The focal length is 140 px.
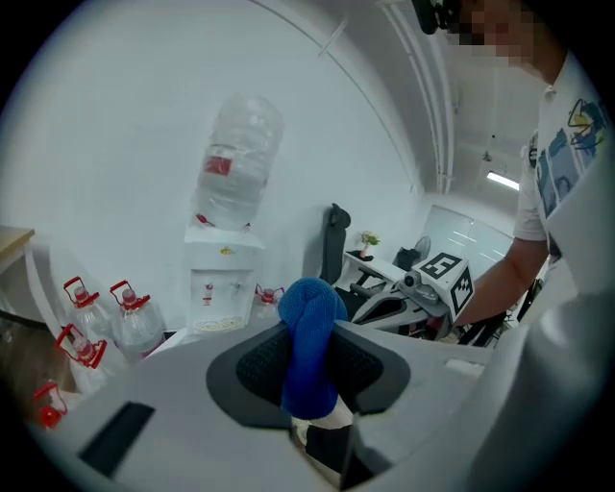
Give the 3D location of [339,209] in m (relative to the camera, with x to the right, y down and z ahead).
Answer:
(0.241, -0.276, 1.041)

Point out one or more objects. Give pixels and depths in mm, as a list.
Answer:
- dispenser [220,280]: 516 mm
- cloth [312,345]: 86 mm

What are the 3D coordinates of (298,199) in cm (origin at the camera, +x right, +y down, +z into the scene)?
(-5.8, -31.0, 93.0)

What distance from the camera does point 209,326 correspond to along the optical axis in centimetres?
53.4

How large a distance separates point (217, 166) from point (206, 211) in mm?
165

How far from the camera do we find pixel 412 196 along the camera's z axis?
2.346 metres

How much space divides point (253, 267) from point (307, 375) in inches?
21.45

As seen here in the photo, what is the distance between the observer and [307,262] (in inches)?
47.99

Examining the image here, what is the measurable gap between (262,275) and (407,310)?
0.937 meters

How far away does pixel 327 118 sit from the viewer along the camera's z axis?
79.2 cm

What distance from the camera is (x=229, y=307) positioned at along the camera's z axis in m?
0.599

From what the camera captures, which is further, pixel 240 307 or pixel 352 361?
pixel 240 307

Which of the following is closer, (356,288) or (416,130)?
(356,288)

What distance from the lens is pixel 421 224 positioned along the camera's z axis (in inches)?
117.49

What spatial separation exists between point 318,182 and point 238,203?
65.0cm

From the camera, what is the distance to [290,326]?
9.4 centimetres

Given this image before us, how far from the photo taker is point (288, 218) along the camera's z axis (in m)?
0.942
